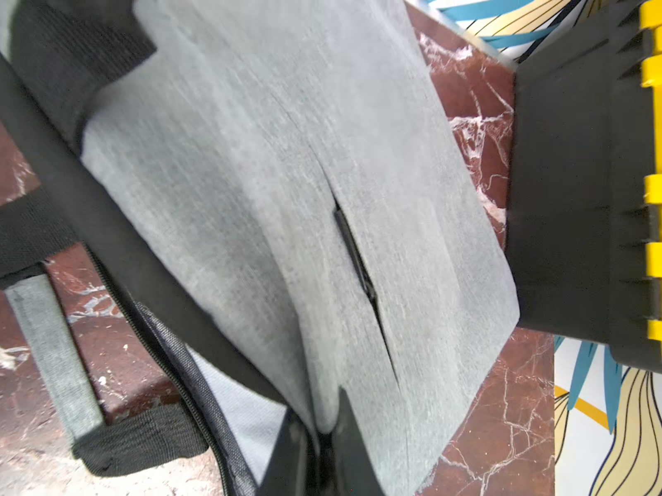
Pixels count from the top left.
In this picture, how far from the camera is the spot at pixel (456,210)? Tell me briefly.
26.5 cm, roughly.
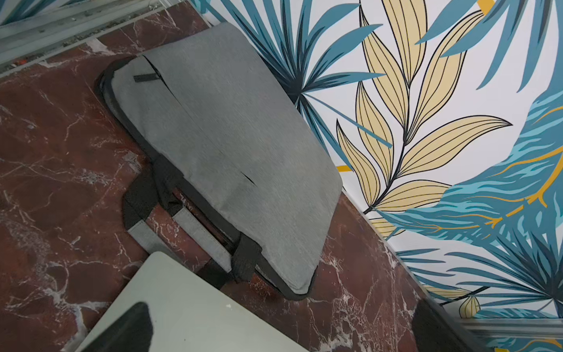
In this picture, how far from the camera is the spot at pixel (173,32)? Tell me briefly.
43.3 cm, roughly.
